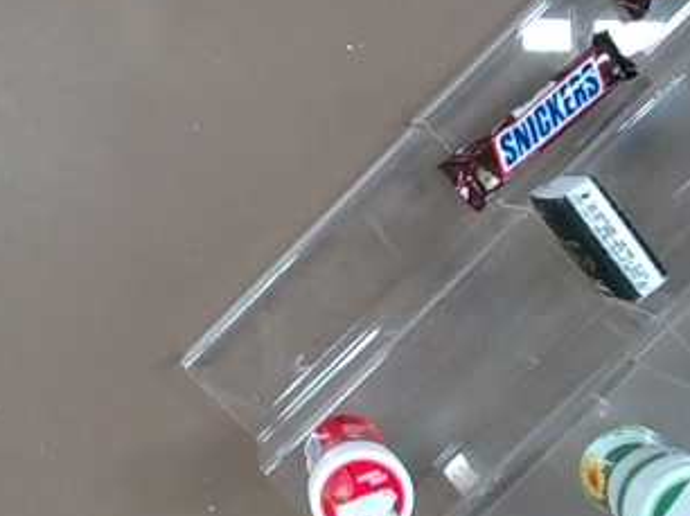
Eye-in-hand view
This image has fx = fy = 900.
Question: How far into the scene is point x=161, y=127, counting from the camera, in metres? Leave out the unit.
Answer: 0.593

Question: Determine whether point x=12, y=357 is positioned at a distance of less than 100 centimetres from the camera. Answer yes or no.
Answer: yes

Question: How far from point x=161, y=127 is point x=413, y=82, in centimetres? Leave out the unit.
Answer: 17.4

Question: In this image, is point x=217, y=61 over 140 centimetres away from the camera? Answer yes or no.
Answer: no

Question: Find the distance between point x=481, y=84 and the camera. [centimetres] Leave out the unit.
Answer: 61.4

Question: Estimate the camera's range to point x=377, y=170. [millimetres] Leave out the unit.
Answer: 611

